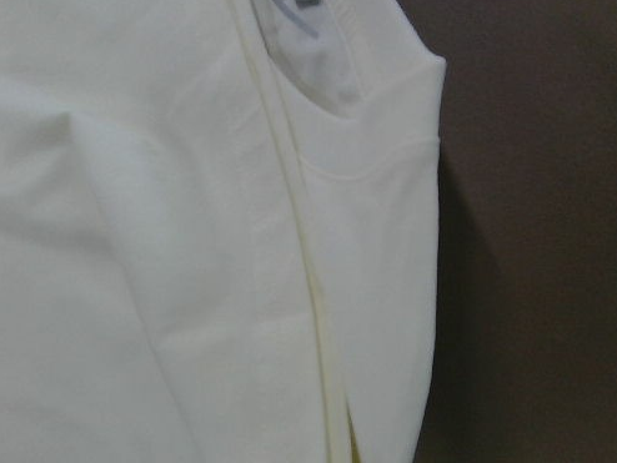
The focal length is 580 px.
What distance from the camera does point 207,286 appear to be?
24.4 cm

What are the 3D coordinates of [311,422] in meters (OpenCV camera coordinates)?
(0.001, 0.068, 0.208)

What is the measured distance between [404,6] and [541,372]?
0.153m

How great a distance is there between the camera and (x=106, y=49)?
26.9cm

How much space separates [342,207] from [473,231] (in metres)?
0.052

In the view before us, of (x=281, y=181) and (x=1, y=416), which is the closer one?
(x=281, y=181)

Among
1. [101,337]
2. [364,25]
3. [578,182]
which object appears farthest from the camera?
[101,337]

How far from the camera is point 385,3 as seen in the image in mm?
228

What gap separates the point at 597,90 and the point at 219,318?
172 millimetres

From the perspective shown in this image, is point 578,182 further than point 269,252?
No

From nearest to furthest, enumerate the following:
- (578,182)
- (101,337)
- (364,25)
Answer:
(578,182) < (364,25) < (101,337)

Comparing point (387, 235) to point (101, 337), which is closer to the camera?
point (387, 235)

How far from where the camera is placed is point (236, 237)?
0.801 ft

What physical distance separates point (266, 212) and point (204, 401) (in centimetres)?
7.9

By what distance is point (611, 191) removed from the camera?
20.7cm

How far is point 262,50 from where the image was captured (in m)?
0.244

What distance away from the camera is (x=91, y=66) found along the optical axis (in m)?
0.271

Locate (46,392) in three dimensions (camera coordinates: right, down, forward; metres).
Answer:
(-0.123, 0.076, 0.282)

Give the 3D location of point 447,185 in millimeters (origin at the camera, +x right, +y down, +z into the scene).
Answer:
(55, -18, 225)

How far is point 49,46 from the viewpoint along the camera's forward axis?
0.279 metres

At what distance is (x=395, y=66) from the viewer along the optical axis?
0.740 feet

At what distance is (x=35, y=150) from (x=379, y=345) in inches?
7.60

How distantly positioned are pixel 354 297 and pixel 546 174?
0.284 feet
